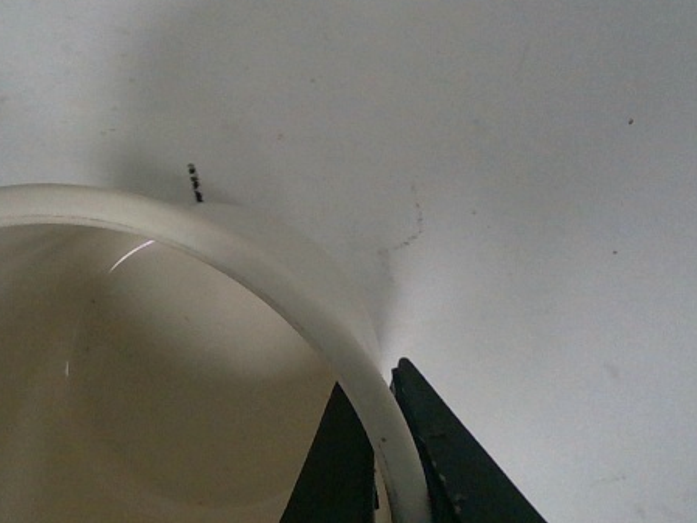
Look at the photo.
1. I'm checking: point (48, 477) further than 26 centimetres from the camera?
nope
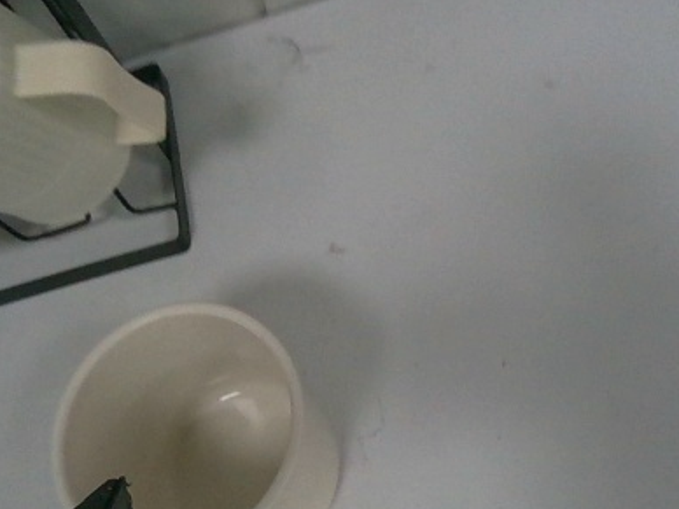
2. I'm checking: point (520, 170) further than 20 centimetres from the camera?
yep
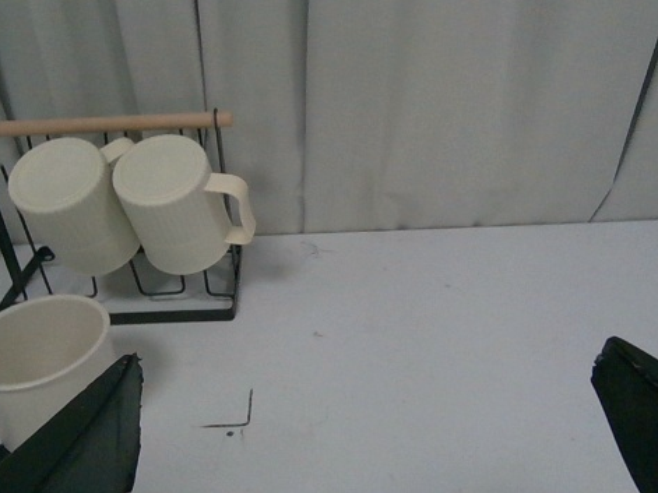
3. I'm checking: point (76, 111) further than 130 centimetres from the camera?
nope
